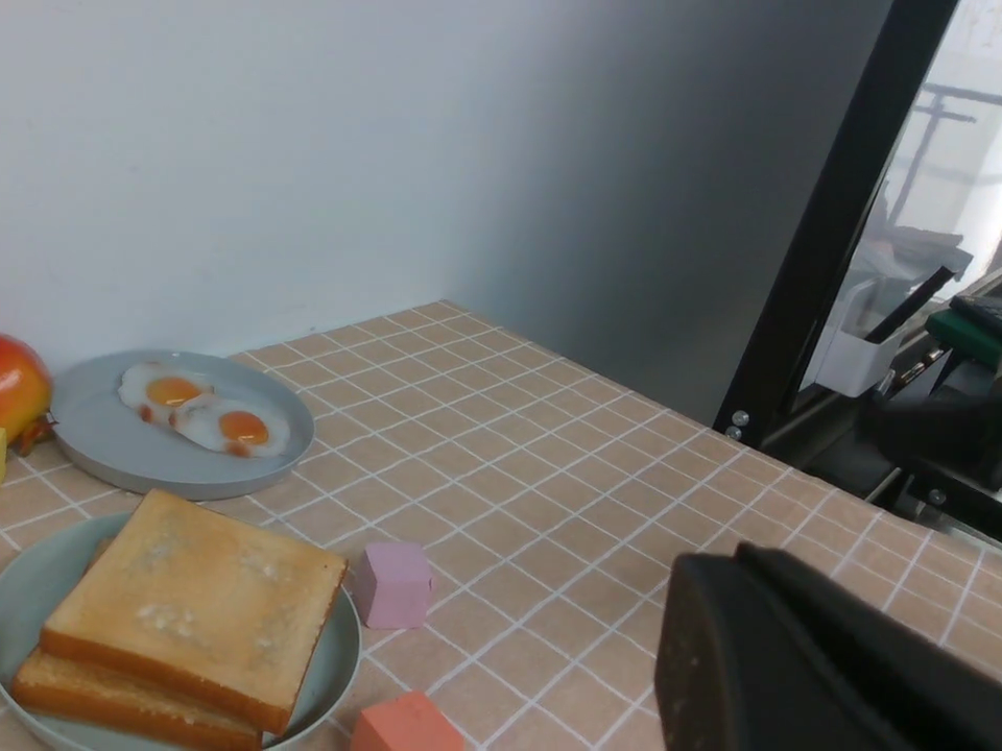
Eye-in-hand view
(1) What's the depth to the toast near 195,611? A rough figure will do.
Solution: about 45 centimetres
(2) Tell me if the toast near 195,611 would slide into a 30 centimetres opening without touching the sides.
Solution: yes
